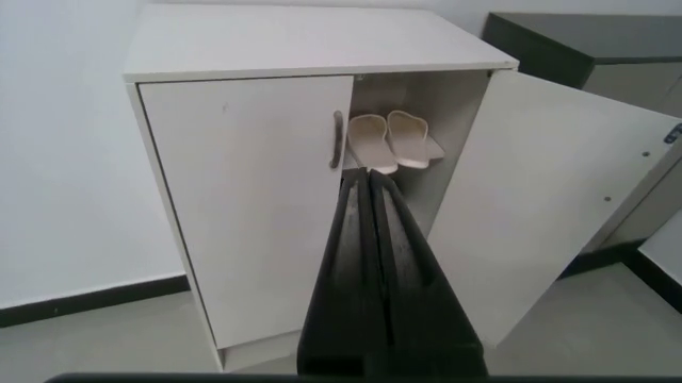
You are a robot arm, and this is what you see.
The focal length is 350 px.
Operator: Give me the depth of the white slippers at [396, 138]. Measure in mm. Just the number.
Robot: 675
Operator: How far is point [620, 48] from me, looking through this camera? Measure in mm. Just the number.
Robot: 623
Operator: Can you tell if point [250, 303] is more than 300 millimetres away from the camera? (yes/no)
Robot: yes
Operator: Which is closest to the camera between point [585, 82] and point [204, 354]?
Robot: point [585, 82]
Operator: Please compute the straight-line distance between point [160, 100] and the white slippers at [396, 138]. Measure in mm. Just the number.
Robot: 430
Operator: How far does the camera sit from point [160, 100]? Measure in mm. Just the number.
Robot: 369
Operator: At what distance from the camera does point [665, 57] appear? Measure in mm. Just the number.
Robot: 616
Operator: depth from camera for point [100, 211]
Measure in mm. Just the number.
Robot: 773
